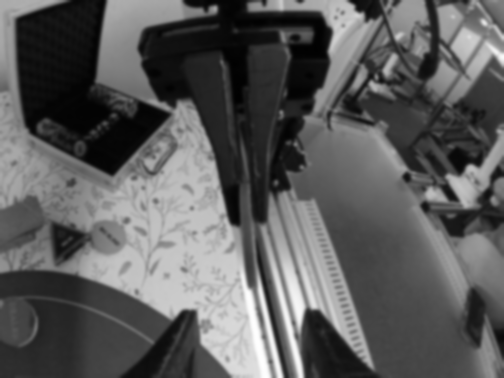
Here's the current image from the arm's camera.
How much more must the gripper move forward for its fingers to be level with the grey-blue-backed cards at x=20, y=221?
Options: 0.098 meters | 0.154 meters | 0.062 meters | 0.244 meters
0.154 meters
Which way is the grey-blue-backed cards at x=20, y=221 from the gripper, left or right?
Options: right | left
left
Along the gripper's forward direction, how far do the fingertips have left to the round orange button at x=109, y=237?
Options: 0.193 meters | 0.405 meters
0.193 meters
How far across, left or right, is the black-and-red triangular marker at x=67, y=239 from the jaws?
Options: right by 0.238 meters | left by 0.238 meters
left by 0.238 meters
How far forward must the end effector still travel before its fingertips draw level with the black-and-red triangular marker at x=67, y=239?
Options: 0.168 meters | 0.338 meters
0.168 meters
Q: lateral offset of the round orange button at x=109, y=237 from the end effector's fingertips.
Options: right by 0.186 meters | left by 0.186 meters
left by 0.186 meters
